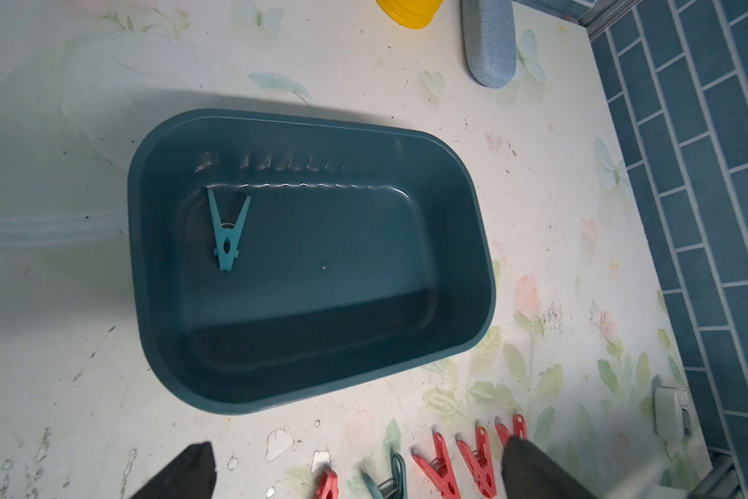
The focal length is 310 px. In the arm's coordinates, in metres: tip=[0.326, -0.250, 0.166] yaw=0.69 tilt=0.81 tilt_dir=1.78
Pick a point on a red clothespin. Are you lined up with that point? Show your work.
Red clothespin: at (439, 474)
Spot straight below the gripper: (289, 397)
Error right in the image ≈ 0.149 m
Error up in the image ≈ -0.077 m
Image right, in the arm's axes = (cos(yaw), sin(yaw)) = (cos(0.69), sin(0.69)) = (0.771, 0.637)
Image up, in the arm's axes = (-sin(yaw), cos(yaw)) = (-0.637, 0.771)
Move = error right × image right + error up × image up = 0.149 × (0.771, 0.637) + (-0.077) × (-0.637, 0.771) = (0.164, 0.036) m
Goal = tip + move = (0.326, -0.250) + (0.164, 0.036) = (0.490, -0.214) m
Distance to move = √(0.164² + 0.036²) = 0.168 m
Lined up (within 0.02 m)? 0.168 ≥ 0.02, so no
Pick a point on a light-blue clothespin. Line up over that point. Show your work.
Light-blue clothespin: at (227, 231)
Spot straight below the gripper: (289, 397)
Error right in the image ≈ -0.038 m
Error up in the image ≈ 0.103 m
Image right, in the arm's axes = (cos(yaw), sin(yaw)) = (cos(0.69), sin(0.69)) = (0.771, 0.637)
Image up, in the arm's axes = (-sin(yaw), cos(yaw)) = (-0.637, 0.771)
Move = error right × image right + error up × image up = -0.038 × (0.771, 0.637) + 0.103 × (-0.637, 0.771) = (-0.095, 0.055) m
Goal = tip + move = (0.326, -0.250) + (-0.095, 0.055) = (0.231, -0.195) m
Distance to move = √((-0.095)² + 0.055²) = 0.110 m
Lined up to begin with (within 0.02 m)? 0.110 ≥ 0.02, so no
